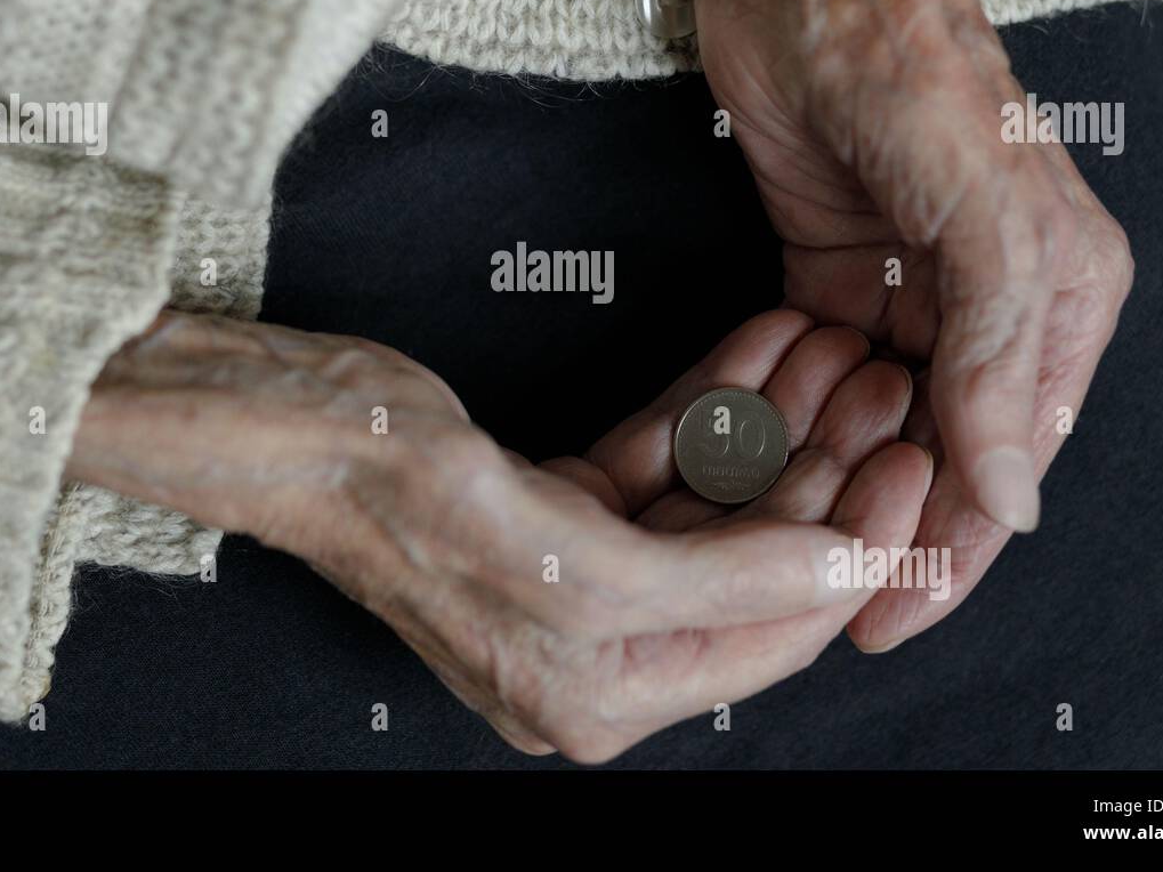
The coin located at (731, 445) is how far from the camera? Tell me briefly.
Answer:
38.4 cm.
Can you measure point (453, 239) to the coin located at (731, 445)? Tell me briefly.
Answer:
7.0 cm
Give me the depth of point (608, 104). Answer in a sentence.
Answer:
It's about 40.3 cm away.
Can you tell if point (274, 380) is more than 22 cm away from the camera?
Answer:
yes
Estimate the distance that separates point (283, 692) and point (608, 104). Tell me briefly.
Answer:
roughly 13.6 cm
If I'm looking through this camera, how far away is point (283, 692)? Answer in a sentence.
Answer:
The camera is 38.9 cm from point (283, 692).
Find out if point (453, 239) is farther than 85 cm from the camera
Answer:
no
